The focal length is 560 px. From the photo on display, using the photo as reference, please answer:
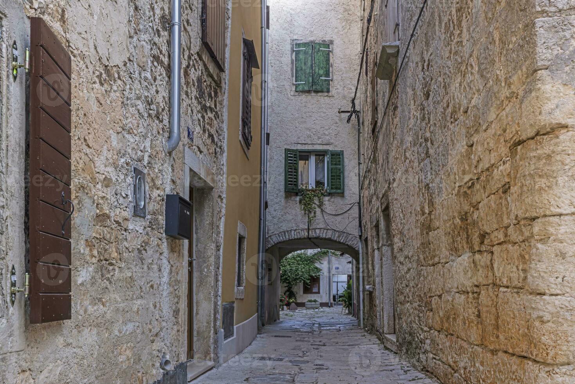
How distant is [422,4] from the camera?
16.9 ft

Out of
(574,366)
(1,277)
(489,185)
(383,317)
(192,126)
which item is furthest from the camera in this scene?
(383,317)

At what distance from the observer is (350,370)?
5.95 meters

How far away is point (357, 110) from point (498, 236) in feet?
33.5

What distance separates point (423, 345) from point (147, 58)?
357 centimetres

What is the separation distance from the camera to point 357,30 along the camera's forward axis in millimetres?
13836

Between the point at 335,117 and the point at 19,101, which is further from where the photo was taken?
the point at 335,117

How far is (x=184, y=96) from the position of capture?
16.6 ft

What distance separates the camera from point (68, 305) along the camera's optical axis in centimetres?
258

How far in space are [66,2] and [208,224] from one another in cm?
367

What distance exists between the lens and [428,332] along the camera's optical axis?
202 inches

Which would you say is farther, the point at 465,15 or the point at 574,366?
the point at 465,15

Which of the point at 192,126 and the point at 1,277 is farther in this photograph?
the point at 192,126

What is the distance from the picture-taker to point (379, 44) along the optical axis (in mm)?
8852

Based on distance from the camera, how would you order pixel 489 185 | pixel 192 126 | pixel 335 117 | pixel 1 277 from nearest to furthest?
pixel 1 277, pixel 489 185, pixel 192 126, pixel 335 117

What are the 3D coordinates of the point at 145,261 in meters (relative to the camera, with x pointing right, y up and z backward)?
(-0.99, -0.49, -3.92)

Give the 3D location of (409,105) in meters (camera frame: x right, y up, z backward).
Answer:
(1.28, 0.90, -5.88)

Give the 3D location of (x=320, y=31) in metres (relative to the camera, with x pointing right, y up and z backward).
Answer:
(0.82, 3.97, -13.90)

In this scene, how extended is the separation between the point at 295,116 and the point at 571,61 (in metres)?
11.0

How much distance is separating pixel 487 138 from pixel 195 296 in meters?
3.79

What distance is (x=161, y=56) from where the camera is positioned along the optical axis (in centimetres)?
432

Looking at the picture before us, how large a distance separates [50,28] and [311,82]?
1133 centimetres

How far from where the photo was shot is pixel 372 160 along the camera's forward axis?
9969mm
